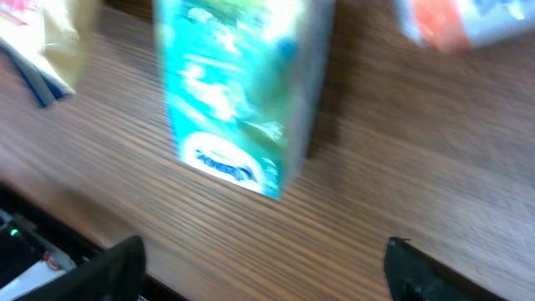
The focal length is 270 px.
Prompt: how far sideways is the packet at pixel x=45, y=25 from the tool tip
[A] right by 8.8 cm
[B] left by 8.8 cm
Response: B

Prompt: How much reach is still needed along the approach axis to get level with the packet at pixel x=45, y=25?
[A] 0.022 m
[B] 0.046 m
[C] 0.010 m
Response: B

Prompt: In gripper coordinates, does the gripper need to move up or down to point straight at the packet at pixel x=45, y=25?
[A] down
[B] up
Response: B

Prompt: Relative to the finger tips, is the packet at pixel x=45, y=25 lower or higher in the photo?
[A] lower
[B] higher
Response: B

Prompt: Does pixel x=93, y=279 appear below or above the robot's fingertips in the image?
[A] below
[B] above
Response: A

